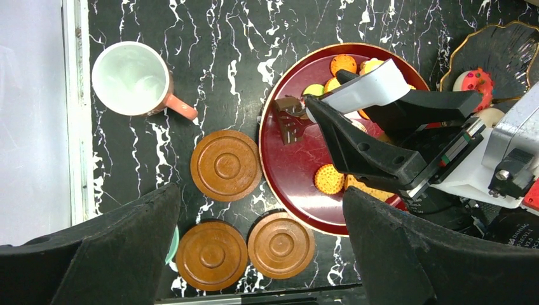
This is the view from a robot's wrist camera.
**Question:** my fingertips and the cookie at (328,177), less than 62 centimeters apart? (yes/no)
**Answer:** yes

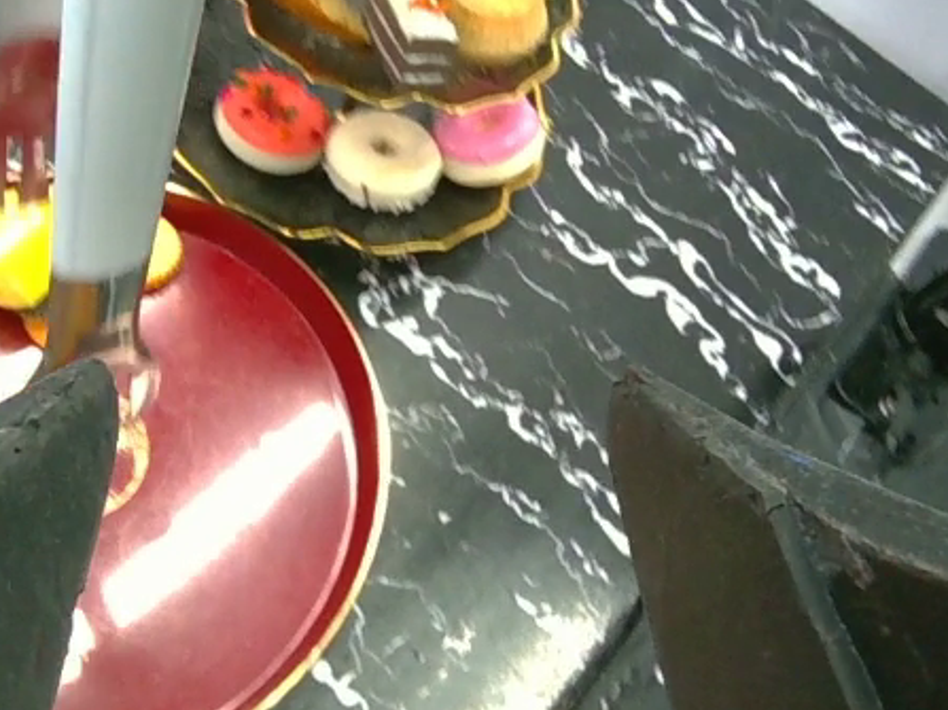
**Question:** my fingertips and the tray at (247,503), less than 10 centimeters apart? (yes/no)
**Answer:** no

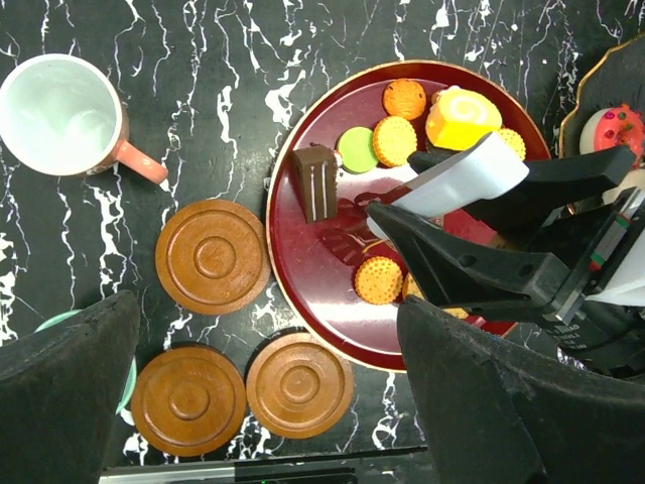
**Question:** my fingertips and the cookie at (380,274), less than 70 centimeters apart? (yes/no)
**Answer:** yes

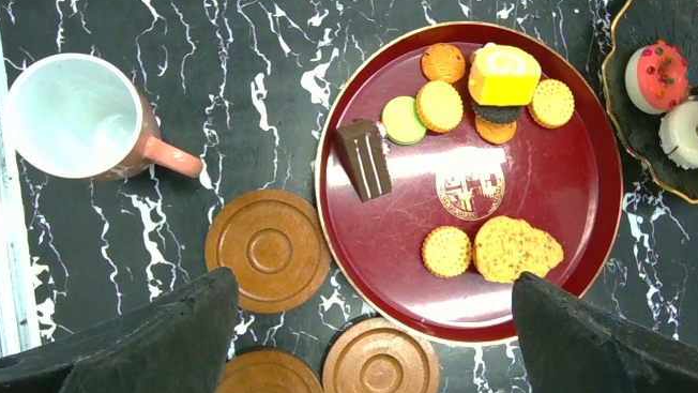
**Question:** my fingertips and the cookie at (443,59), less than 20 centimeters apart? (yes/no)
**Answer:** no

